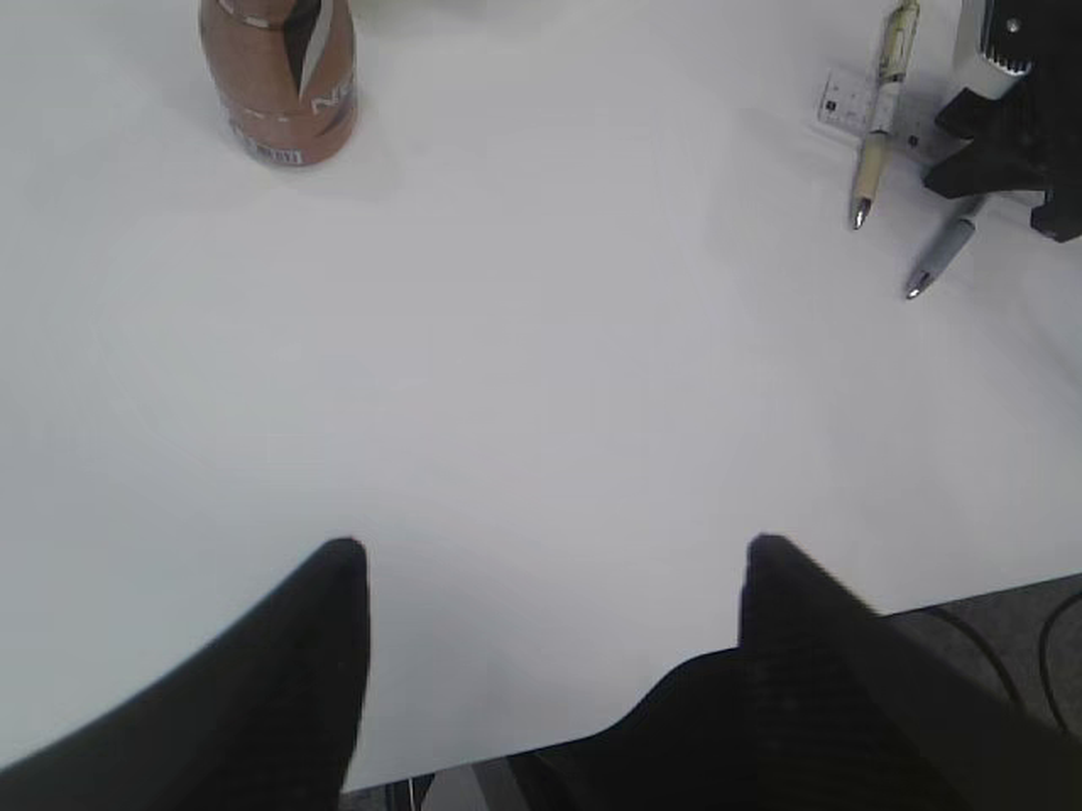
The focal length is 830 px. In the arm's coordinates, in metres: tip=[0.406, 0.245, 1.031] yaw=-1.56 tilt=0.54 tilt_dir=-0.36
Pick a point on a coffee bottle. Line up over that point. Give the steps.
Coffee bottle: at (279, 76)
Where the gripper would land: (424, 521)
Error right in the image ≈ -0.064 m
Error up in the image ≈ 0.166 m
Image right, in the arm's axes = (cos(yaw), sin(yaw)) = (cos(-1.56), sin(-1.56)) = (0.011, -1.000)
Image up, in the arm's axes = (-sin(yaw), cos(yaw)) = (1.000, 0.011)
Move = error right × image right + error up × image up = -0.064 × (0.011, -1.000) + 0.166 × (1.000, 0.011) = (0.165, 0.066) m
Goal = tip + move = (0.406, 0.245) + (0.165, 0.066) = (0.571, 0.311) m
Distance to move = √(0.165² + 0.066²) = 0.178 m
Lined up to begin with (within 0.02 m)? 0.178 ≥ 0.02, so no
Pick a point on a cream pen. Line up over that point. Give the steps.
Cream pen: at (879, 127)
Where the gripper would land: (424, 521)
Error right in the image ≈ 0.243 m
Error up in the image ≈ 0.215 m
Image right, in the arm's axes = (cos(yaw), sin(yaw)) = (cos(-1.56), sin(-1.56)) = (0.011, -1.000)
Image up, in the arm's axes = (-sin(yaw), cos(yaw)) = (1.000, 0.011)
Move = error right × image right + error up × image up = 0.243 × (0.011, -1.000) + 0.215 × (1.000, 0.011) = (0.218, -0.241) m
Goal = tip + move = (0.406, 0.245) + (0.218, -0.241) = (0.624, 0.004) m
Distance to move = √(0.218² + (-0.241)²) = 0.325 m
Lined up to begin with (within 0.02 m)? 0.325 ≥ 0.02, so no
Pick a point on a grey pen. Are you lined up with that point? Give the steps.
Grey pen: at (939, 257)
Where the gripper would land: (424, 521)
Error right in the image ≈ 0.275 m
Error up in the image ≈ 0.143 m
Image right, in the arm's axes = (cos(yaw), sin(yaw)) = (cos(-1.56), sin(-1.56)) = (0.011, -1.000)
Image up, in the arm's axes = (-sin(yaw), cos(yaw)) = (1.000, 0.011)
Move = error right × image right + error up × image up = 0.275 × (0.011, -1.000) + 0.143 × (1.000, 0.011) = (0.146, -0.273) m
Goal = tip + move = (0.406, 0.245) + (0.146, -0.273) = (0.552, -0.028) m
Distance to move = √(0.146² + (-0.273)²) = 0.310 m
Lined up (within 0.02 m)? 0.310 ≥ 0.02, so no
